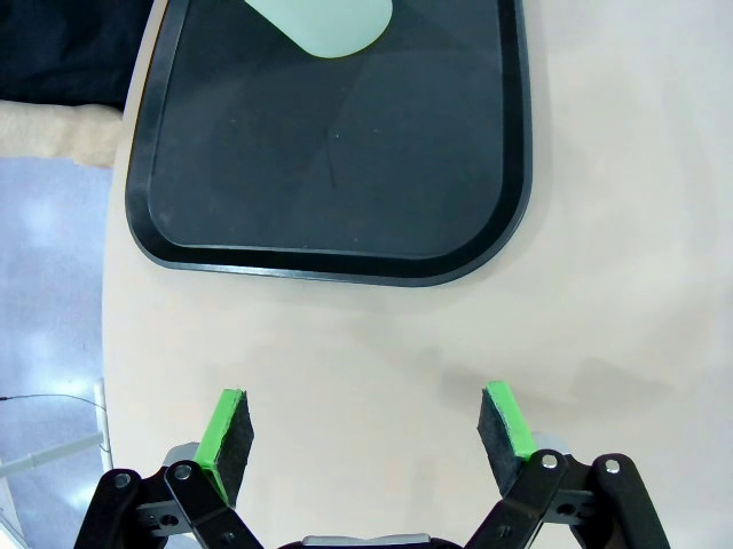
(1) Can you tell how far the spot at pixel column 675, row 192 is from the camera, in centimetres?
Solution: 17.0
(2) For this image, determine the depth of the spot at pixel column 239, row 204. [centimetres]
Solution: 24.4
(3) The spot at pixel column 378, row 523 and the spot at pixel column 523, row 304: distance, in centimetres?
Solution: 15.2
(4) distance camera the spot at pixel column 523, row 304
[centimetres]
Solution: 19.6
